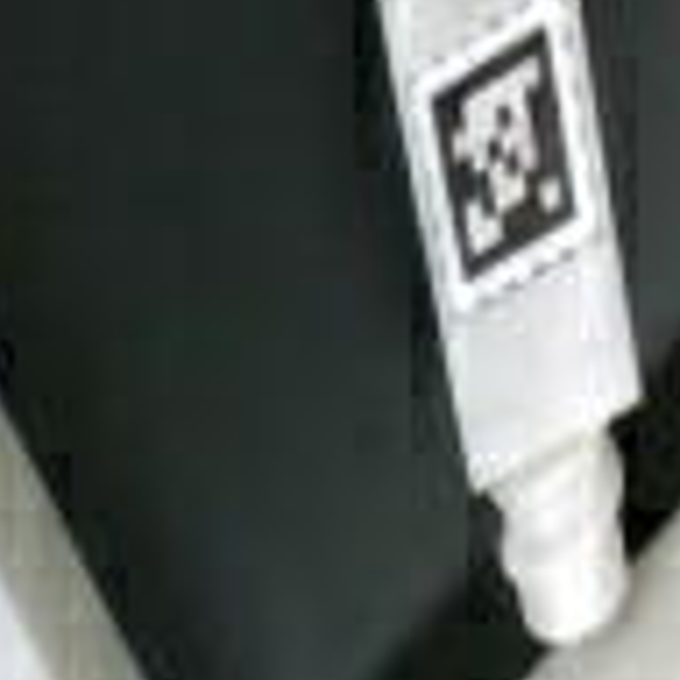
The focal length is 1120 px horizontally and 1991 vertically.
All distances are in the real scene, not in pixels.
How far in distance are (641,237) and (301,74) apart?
2.71 inches

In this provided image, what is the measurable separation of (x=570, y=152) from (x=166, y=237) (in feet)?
0.26

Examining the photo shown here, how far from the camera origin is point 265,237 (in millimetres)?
220

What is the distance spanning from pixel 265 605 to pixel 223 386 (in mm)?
29

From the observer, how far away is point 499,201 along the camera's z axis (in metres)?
0.19

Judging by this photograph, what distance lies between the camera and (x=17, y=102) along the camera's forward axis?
0.21 metres

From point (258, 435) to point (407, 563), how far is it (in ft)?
0.11

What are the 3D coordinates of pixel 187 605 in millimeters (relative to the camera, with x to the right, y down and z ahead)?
(-32, 32, 233)

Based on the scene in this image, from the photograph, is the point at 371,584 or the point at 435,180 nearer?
the point at 435,180

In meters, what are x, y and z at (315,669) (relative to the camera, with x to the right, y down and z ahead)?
(-0.005, 0.040, 0.238)

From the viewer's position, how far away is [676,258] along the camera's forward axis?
22.5 centimetres

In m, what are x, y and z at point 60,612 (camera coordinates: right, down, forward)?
(-0.055, 0.030, 0.215)

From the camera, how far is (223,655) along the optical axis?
0.775ft

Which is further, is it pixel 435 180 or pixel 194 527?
pixel 194 527

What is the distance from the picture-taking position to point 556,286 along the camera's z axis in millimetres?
193

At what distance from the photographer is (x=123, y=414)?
8.86 inches

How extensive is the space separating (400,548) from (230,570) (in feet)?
0.12

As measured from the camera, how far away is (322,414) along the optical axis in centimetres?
22.7

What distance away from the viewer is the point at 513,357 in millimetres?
195
